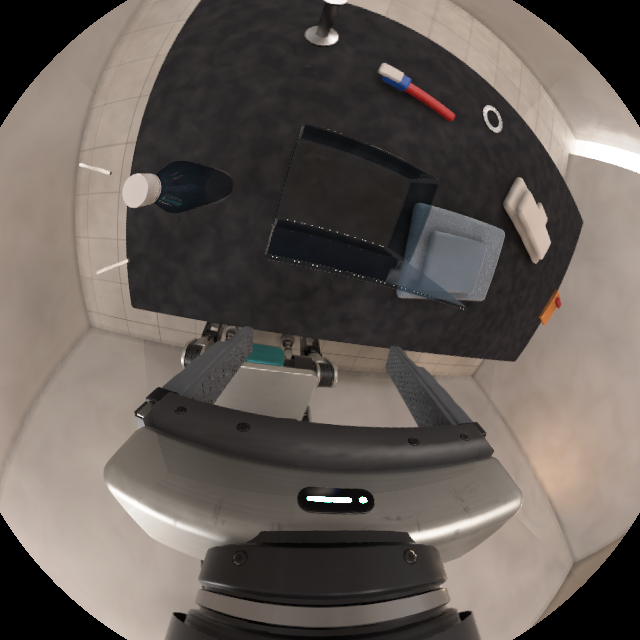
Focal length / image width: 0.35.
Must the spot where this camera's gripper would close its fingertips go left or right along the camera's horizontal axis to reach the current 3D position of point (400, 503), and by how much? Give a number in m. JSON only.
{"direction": "right", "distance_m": 0.019}

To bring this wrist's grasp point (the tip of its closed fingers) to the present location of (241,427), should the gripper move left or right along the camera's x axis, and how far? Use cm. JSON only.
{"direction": "left", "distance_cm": 2.7}

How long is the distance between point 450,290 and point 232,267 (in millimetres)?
535

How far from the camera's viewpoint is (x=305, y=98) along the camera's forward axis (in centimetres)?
28.3

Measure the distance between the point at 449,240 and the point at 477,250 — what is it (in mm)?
107

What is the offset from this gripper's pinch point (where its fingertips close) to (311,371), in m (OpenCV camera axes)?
(-0.027, 0.130, 0.469)

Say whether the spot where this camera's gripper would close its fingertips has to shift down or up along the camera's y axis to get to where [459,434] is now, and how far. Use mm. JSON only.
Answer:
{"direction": "down", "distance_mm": 18}

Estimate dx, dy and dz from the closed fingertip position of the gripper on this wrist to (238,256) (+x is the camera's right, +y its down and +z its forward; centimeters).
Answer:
(-17.6, -16.3, 24.1)

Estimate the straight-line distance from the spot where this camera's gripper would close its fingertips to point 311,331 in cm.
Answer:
37.7

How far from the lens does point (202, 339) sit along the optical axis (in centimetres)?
76.2

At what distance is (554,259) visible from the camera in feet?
1.882

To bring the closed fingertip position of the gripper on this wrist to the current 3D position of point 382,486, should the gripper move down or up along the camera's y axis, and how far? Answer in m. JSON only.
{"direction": "down", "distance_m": 0.017}

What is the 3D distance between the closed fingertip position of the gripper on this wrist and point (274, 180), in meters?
0.354

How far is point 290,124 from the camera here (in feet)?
1.028

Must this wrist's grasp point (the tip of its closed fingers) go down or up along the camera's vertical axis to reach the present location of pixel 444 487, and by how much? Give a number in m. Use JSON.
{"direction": "down", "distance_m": 0.021}

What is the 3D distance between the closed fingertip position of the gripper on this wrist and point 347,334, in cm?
40.6

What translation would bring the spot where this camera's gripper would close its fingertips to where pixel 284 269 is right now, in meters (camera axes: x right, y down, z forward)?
(-0.079, -0.138, 0.275)

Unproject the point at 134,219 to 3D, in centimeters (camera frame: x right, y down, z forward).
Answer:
(-41.5, -22.5, 34.7)

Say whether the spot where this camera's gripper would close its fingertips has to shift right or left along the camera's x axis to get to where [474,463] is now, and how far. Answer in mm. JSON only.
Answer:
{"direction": "right", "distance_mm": 51}

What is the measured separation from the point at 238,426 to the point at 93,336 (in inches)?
80.03
